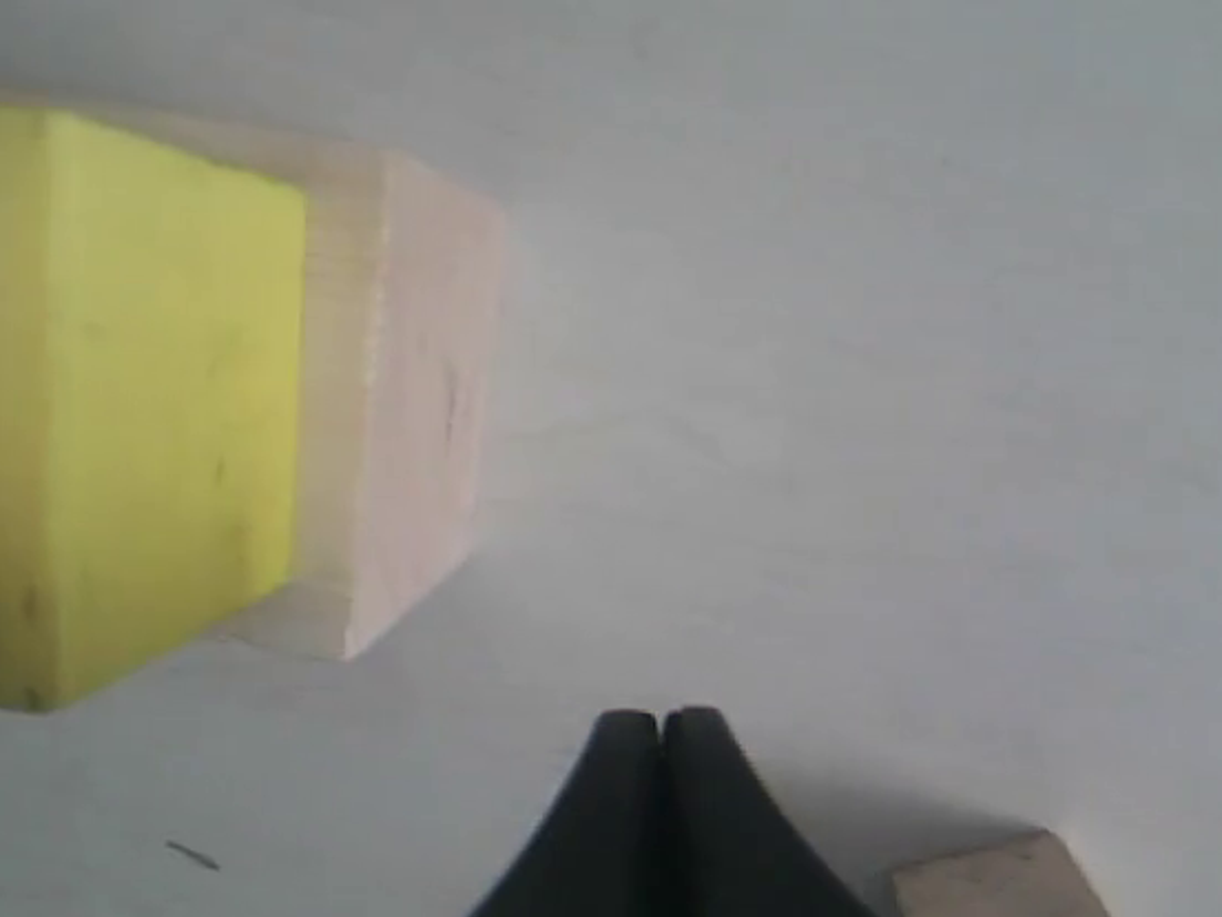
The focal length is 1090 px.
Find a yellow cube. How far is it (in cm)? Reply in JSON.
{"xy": [131, 266], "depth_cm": 11.9}
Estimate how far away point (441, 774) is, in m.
0.26
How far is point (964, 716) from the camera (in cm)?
24.7
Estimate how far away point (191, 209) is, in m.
0.13
